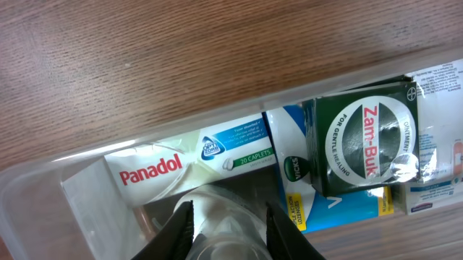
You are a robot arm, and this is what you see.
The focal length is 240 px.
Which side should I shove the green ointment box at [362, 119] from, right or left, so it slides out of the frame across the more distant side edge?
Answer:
right
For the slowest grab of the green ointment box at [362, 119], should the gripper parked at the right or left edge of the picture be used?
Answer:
left
